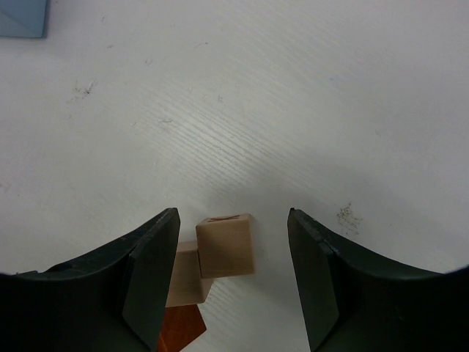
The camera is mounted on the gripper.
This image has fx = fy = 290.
1. What would you say the width of the tan cube near (223, 237) is?
about 2.9 cm
